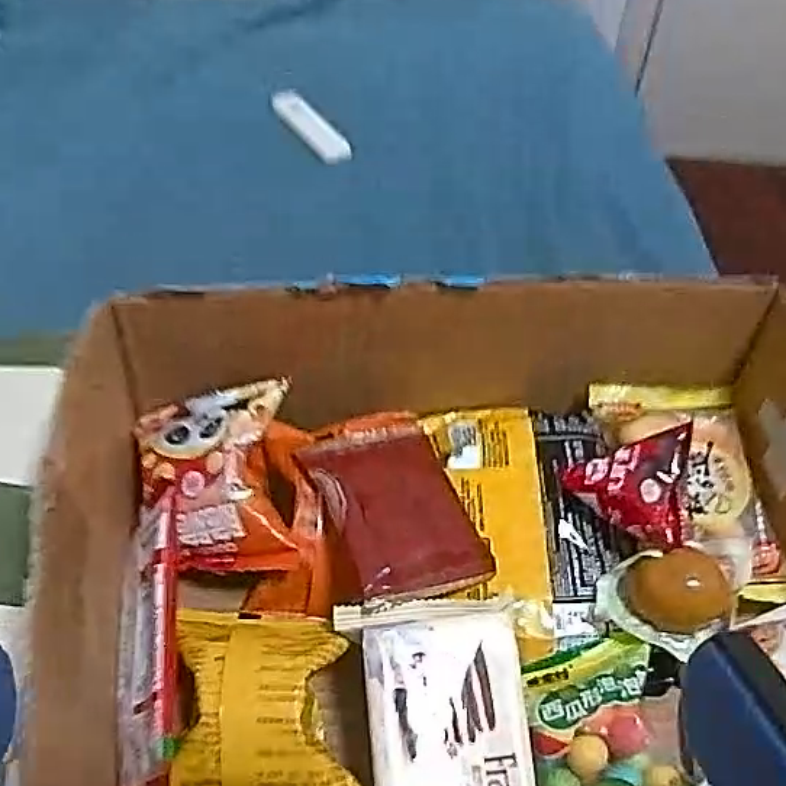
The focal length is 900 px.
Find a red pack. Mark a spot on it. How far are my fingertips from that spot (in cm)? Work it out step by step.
Where the fingertips would meet: at (334, 617), depth: about 13.1 cm
Red pack: at (405, 527), depth: about 36.3 cm
Ahead = object depth - fingertip depth = 36.3 - 13.1 = 23.2 cm
Right of the fingertips: about 2.9 cm
Down from the fingertips: about 2.4 cm
Total distance = sqrt(ahead^2 + right^2 + down^2) = sqrt(23.2^2 + 2.9^2 + 2.4^2) = 23.5 cm
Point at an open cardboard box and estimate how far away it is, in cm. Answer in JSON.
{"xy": [412, 345], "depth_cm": 40.3}
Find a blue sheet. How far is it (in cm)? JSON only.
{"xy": [267, 157], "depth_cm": 114.9}
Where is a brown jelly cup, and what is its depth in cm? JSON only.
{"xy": [680, 592], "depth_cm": 34.1}
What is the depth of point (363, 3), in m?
1.402
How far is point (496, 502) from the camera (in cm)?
38.8
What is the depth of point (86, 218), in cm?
105.8
